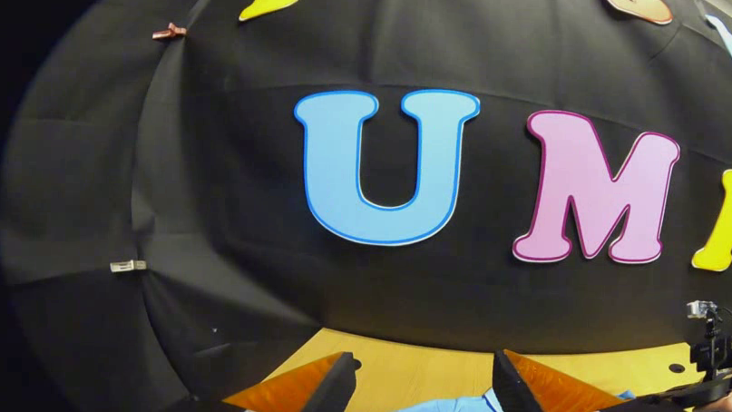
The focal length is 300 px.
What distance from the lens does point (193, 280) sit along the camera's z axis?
0.633 meters

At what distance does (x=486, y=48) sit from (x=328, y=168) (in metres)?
0.375

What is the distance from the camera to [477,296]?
1.691 feet

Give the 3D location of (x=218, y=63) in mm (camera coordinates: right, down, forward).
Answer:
(-385, -393, 567)

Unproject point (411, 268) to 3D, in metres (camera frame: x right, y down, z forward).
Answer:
(0.085, 0.135, 0.538)

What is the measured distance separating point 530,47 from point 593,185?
30.5 centimetres

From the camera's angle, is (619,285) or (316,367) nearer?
(316,367)

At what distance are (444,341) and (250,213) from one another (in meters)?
0.546

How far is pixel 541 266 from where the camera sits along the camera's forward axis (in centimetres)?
45.6

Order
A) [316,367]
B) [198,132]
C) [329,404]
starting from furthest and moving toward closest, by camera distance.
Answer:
1. [198,132]
2. [316,367]
3. [329,404]

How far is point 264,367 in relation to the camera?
630 millimetres

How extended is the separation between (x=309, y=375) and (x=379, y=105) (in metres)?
0.467

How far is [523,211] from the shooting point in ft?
1.462

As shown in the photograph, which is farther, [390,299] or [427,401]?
[390,299]

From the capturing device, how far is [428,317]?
0.568 metres

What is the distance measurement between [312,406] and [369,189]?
45.0cm

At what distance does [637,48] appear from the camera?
0.964 ft

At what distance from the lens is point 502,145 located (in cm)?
43.4

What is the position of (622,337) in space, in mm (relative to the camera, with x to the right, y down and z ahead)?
(606, 362, 425)

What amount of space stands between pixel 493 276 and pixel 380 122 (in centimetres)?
38.2

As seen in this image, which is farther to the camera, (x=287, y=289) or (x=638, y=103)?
(x=287, y=289)

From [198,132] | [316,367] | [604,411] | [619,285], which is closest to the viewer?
[604,411]

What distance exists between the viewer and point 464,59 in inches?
16.62
